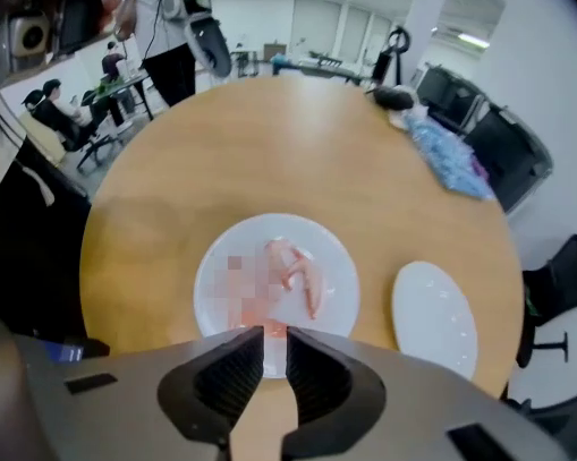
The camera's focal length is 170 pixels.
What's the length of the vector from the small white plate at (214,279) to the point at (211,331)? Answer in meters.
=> Around 0.046 meters, point to point.
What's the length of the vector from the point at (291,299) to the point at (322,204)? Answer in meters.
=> Around 0.120 meters, point to point.
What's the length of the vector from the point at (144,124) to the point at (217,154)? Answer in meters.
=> Around 2.523 meters, point to point.
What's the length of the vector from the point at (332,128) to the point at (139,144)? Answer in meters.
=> Around 0.380 meters, point to point.
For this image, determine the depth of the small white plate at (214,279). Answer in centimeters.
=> The small white plate at (214,279) sits about 14.2 centimeters away.
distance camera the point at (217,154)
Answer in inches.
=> Estimated at 9.4 inches.
